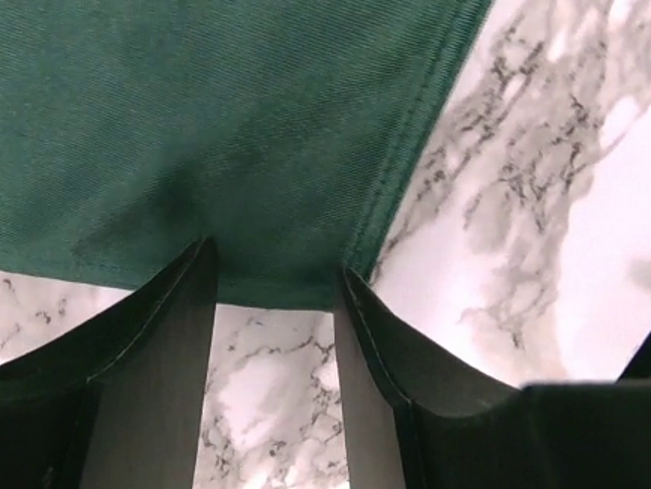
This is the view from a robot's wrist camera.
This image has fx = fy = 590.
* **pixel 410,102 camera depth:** 13.4 cm
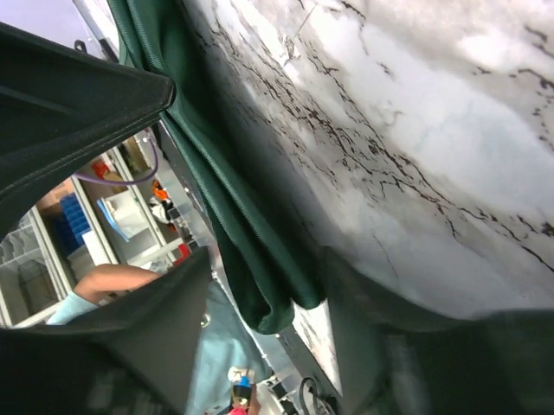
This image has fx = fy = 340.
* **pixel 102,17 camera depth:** 43.6 cm
